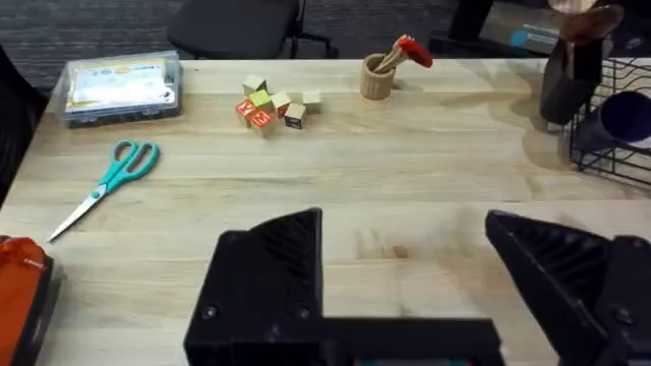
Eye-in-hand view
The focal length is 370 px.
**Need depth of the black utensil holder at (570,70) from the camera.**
The black utensil holder at (570,70) sits about 542mm away.

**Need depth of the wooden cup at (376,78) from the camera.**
The wooden cup at (376,78) sits about 637mm away.

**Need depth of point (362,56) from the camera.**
Point (362,56) sits about 1852mm away.

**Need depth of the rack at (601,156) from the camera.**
The rack at (601,156) sits about 606mm away.

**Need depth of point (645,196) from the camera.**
Point (645,196) sits about 585mm away.

